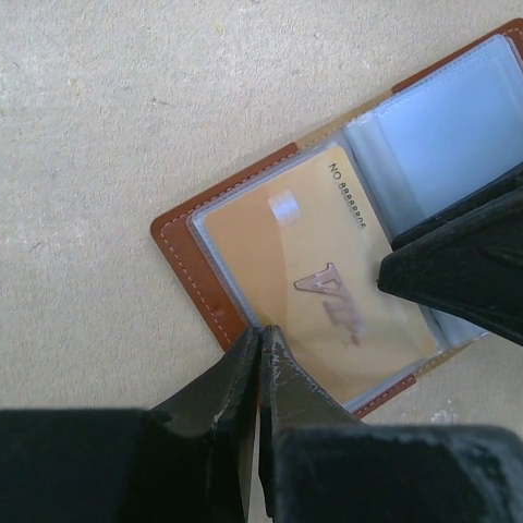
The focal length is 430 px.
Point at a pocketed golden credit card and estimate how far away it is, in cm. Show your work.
Location: (299, 240)
Endpoints: (269, 180), (375, 385)
Size in the image = √((375 − 269)² + (385 − 180)²) = 231 px
Physical size ≈ 8.7 cm
Distance = focal length × physical size / size in the image = 430 × 8.7 / 231 = 16.2 cm
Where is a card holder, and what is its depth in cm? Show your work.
Location: (389, 169)
Endpoints: (334, 122), (402, 230)
Size in the image = √((402 − 334)² + (230 − 122)²) = 128 px
Physical size ≈ 4.8 cm
Distance = focal length × physical size / size in the image = 430 × 4.8 / 128 = 16.1 cm
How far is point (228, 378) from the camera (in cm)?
9.5
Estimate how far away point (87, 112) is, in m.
0.141
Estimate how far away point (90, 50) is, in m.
0.139
